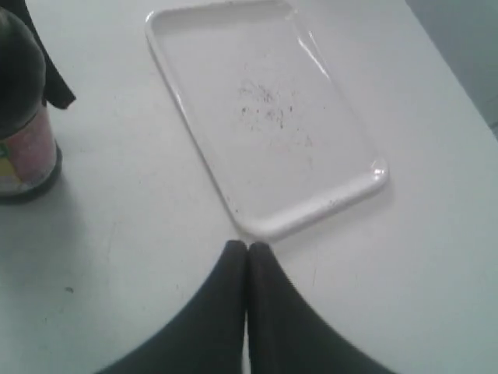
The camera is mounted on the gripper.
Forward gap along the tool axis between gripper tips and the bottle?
approximately 10.6 centimetres
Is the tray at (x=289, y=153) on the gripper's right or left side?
right
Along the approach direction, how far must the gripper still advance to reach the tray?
approximately 26.9 centimetres
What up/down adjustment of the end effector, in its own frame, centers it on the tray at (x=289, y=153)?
down by 4.7 centimetres
